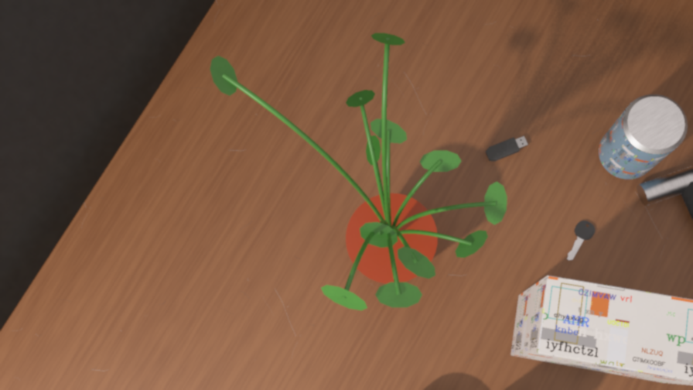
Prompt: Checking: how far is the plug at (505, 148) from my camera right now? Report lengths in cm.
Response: That's 92.9 cm.

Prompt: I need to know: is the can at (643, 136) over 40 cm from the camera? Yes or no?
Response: Yes.

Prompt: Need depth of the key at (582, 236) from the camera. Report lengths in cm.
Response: Its depth is about 90.3 cm.

